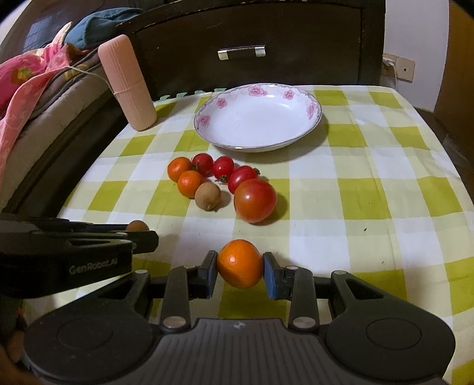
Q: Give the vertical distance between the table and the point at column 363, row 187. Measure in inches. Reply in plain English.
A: The point at column 363, row 187 is 0.0 in above the table.
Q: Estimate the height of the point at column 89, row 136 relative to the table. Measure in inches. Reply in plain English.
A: Relative to the table, the height of the point at column 89, row 136 is 1.4 in.
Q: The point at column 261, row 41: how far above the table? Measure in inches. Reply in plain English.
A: Measured up from the table, the point at column 261, row 41 is at 3.8 in.
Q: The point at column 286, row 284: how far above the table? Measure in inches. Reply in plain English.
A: Relative to the table, the height of the point at column 286, row 284 is 3.3 in.
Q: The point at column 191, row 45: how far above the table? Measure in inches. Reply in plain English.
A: The point at column 191, row 45 is 4.3 in above the table.
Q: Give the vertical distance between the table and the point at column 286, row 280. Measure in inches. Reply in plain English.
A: The point at column 286, row 280 is 3.3 in above the table.
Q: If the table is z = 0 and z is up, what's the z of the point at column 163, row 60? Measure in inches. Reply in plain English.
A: Measured up from the table, the point at column 163, row 60 is at 3.6 in.
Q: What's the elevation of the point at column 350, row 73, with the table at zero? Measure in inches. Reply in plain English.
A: Measured up from the table, the point at column 350, row 73 is at 1.5 in.
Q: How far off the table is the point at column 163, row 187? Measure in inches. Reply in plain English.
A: Relative to the table, the height of the point at column 163, row 187 is 0.0 in.
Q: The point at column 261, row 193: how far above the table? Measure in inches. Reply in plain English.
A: The point at column 261, row 193 is 1.3 in above the table.
